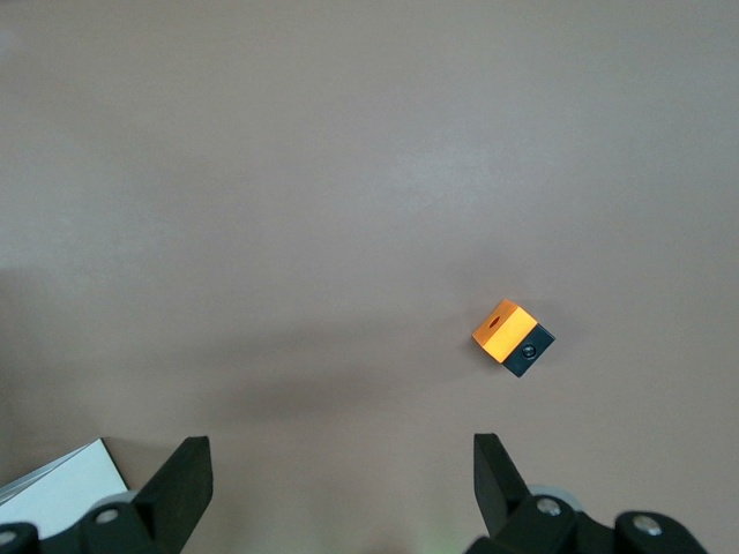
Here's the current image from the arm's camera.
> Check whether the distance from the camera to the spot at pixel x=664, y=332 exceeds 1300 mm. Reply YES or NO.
NO
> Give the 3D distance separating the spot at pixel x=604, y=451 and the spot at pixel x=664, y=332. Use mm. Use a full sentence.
The distance from the spot at pixel x=604, y=451 to the spot at pixel x=664, y=332 is 197 mm.
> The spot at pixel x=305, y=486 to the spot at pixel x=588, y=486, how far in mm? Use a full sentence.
The distance from the spot at pixel x=305, y=486 to the spot at pixel x=588, y=486 is 429 mm.
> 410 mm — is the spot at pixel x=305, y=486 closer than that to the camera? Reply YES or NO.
NO
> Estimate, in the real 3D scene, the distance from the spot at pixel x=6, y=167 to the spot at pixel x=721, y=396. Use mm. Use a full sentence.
Taking depth into account, the spot at pixel x=6, y=167 and the spot at pixel x=721, y=396 are 1097 mm apart.
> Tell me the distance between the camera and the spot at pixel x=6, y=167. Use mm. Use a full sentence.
The range from the camera to the spot at pixel x=6, y=167 is 649 mm.
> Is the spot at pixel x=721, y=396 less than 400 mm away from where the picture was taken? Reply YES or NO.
NO
